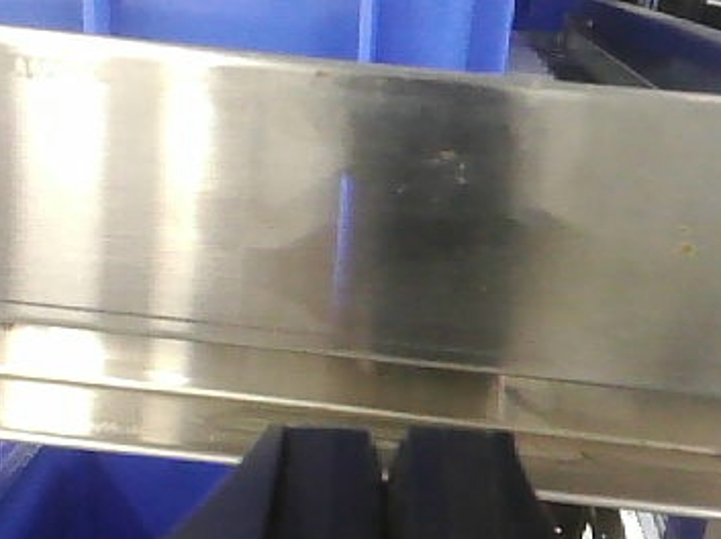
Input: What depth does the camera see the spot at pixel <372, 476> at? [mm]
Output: 110 mm
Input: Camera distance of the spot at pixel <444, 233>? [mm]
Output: 230 mm
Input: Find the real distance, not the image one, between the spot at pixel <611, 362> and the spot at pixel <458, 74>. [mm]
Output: 76 mm
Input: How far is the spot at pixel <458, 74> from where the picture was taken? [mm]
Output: 220 mm
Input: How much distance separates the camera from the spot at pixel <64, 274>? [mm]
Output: 240 mm
